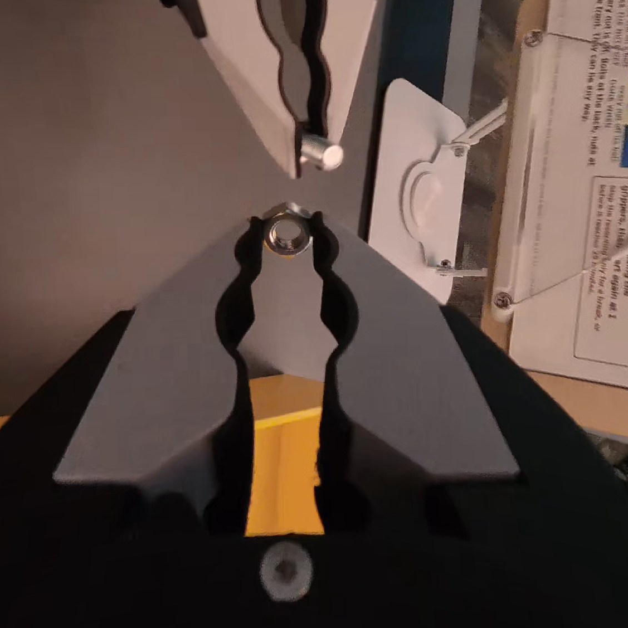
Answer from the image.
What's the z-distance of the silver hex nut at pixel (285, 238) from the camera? That's 5.9 inches.
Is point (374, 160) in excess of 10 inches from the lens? yep
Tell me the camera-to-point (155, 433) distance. The camera is 2.8 inches from point (155, 433).
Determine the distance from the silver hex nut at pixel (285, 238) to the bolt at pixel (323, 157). 1.4 inches
